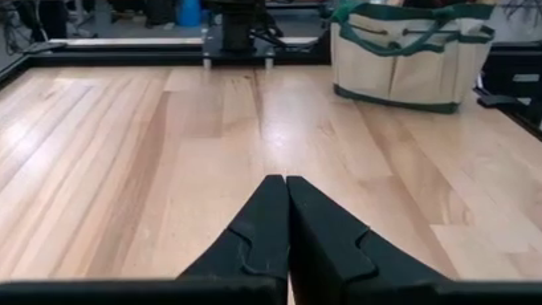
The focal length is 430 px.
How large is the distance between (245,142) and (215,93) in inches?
6.26

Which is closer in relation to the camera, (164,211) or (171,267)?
(171,267)

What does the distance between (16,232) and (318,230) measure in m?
0.360

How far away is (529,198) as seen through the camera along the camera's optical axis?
42.5 centimetres

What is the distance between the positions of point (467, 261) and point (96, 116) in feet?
1.494

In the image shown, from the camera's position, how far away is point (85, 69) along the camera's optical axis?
2.323ft

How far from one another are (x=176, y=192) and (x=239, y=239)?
35.0 centimetres

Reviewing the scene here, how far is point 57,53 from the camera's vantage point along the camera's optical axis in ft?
2.393

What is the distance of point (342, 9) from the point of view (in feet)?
1.761

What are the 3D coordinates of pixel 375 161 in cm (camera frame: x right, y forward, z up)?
(11.3, 47.7, -0.9)

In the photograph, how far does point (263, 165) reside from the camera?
0.460m

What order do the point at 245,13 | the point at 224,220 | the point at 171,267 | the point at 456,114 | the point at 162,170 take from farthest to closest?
the point at 245,13 > the point at 456,114 > the point at 162,170 > the point at 224,220 > the point at 171,267

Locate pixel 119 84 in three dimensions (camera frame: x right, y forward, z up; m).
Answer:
(-0.238, 0.656, 0.107)

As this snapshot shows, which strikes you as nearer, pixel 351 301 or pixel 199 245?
pixel 351 301

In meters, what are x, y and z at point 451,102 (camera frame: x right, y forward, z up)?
(0.239, 0.580, 0.067)

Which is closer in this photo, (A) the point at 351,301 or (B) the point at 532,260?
(A) the point at 351,301

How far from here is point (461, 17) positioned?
0.529 meters

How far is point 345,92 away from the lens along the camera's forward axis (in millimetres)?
624

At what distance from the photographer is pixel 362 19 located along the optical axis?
529 mm

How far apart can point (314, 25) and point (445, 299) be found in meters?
4.363

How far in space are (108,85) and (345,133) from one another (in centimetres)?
37.2

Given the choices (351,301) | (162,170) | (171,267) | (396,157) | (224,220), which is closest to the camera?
(351,301)

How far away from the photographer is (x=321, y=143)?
19.94 inches
